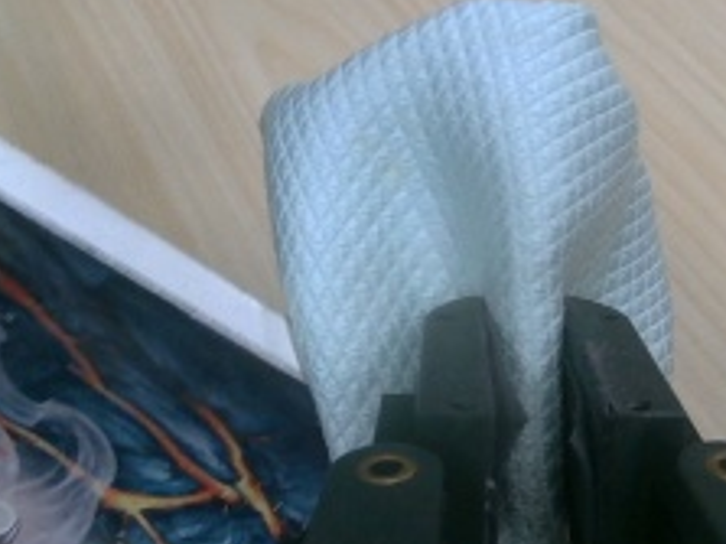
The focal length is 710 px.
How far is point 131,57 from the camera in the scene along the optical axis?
0.27 m

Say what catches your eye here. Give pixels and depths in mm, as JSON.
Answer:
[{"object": "cloth", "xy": [483, 210], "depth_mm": 94}]

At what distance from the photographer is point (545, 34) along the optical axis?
0.09m

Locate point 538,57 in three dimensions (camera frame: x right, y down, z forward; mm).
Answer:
(23, -27, 89)

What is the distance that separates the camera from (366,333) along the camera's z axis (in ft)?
0.34

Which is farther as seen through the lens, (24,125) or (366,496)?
(24,125)

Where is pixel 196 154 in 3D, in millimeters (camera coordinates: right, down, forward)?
(-53, -38, 244)

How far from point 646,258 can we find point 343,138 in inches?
2.13

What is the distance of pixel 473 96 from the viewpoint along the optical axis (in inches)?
3.65

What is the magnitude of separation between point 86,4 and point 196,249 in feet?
0.40

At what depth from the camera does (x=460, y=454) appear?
0.234ft

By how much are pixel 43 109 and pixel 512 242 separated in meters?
0.22

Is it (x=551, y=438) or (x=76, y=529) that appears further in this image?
(x=76, y=529)

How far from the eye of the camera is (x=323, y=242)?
10.1 cm

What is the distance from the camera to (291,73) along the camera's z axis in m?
0.26

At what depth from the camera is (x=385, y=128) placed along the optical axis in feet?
0.33

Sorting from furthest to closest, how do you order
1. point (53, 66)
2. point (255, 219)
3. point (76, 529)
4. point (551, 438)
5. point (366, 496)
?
1. point (53, 66)
2. point (255, 219)
3. point (76, 529)
4. point (551, 438)
5. point (366, 496)

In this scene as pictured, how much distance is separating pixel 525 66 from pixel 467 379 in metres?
0.04
